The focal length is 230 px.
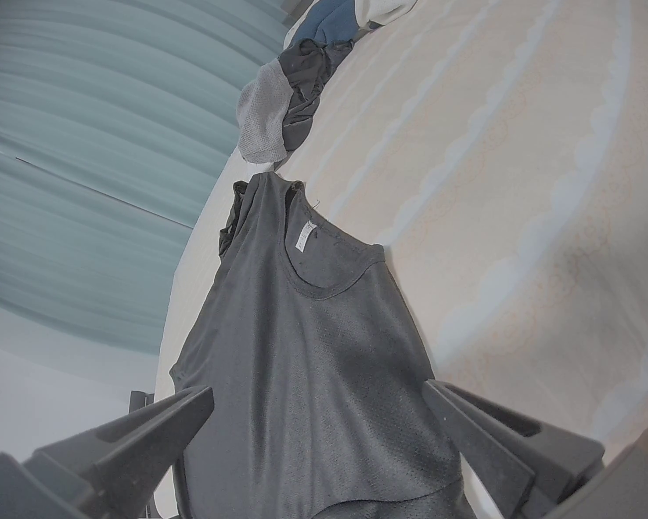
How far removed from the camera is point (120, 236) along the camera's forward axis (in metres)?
1.328

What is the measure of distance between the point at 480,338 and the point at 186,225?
5.947 ft

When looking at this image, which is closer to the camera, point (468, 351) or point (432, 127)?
point (468, 351)

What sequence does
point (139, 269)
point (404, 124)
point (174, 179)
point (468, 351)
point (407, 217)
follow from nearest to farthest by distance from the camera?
point (468, 351), point (407, 217), point (404, 124), point (174, 179), point (139, 269)

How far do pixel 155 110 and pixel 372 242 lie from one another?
5.394 feet

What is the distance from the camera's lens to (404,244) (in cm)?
14.5

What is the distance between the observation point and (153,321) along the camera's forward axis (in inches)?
73.04

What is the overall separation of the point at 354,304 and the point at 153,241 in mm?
1875

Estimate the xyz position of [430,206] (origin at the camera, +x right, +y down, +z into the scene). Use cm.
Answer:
(6.9, -3.4, 13.9)

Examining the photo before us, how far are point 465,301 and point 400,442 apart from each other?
3.11 inches

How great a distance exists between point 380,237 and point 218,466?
34.1 cm

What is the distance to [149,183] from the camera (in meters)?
1.249

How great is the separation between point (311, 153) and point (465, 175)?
0.759 ft

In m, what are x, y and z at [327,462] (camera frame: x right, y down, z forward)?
(0.004, 0.130, 0.114)

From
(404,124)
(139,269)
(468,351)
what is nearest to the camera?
(468,351)

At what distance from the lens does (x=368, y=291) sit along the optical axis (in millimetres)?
147

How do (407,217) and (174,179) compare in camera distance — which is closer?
(407,217)

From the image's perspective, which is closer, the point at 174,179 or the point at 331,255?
the point at 331,255

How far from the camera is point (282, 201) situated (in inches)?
11.39

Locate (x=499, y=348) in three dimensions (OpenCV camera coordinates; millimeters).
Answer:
(80, 39, 83)

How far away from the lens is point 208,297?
0.424 m

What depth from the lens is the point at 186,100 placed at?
1090 mm

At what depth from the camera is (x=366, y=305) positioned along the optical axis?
144mm
